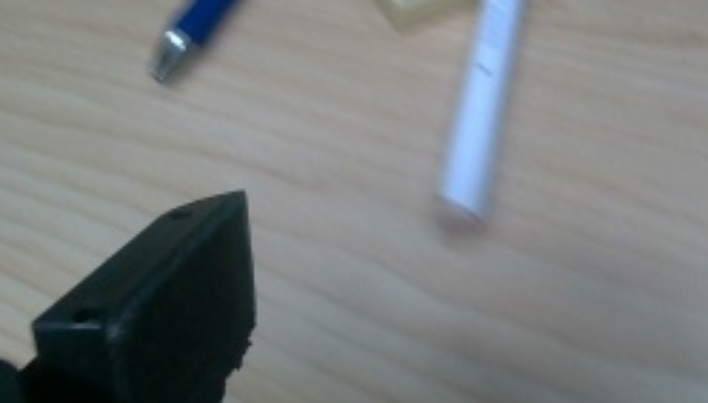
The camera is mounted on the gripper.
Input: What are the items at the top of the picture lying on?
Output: A light wood-grain surface
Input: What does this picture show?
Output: It shows a blue pen with a silver tip, a white pen-like stick and part of a pale beige object on a wood-grain surface, with a black gripper part in front.
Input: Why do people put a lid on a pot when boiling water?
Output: The lid traps heat, so the water boils faster.
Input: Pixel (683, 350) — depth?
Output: 137 mm
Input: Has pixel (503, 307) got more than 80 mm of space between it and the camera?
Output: yes
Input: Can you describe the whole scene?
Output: A close, slightly blurry view looks down on a pale wood-grain surface. A blue pen tip, a white stick-shaped item and the corner of a beige object are near the top. A dark gripper part fills the lower left, and the lower right is empty.
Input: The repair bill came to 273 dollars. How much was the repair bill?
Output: 273 dollars
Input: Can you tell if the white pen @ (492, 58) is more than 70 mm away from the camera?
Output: yes
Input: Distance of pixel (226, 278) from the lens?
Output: 89 mm
